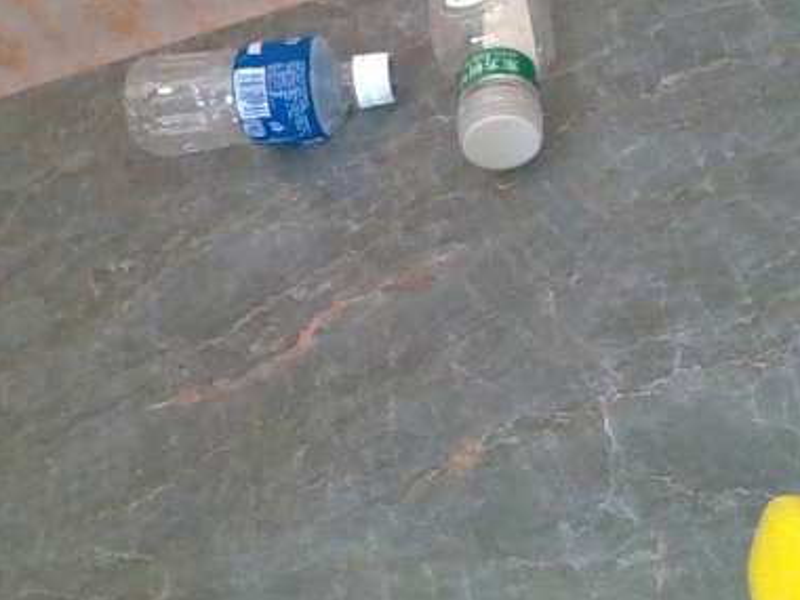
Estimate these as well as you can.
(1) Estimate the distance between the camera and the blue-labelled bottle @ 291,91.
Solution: 46.7 cm
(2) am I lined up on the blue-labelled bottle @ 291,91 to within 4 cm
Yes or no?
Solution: no
